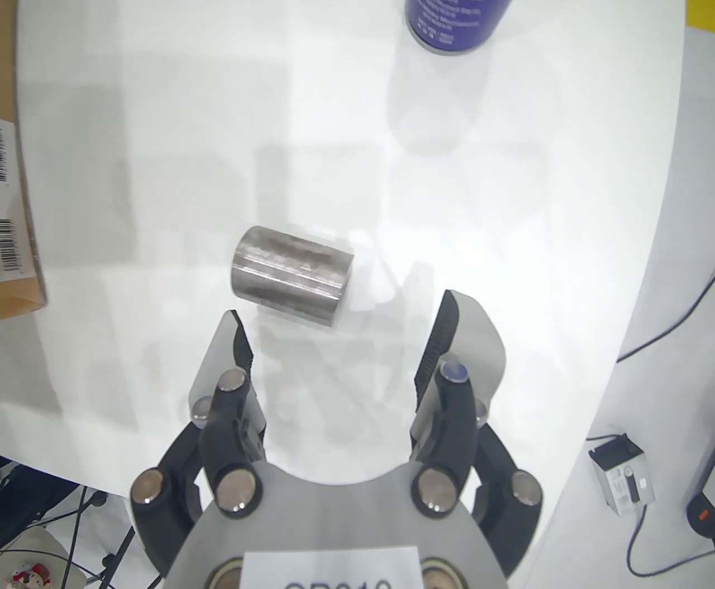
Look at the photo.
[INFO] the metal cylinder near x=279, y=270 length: 0.052 metres.
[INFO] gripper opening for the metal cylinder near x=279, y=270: 0.035 metres.
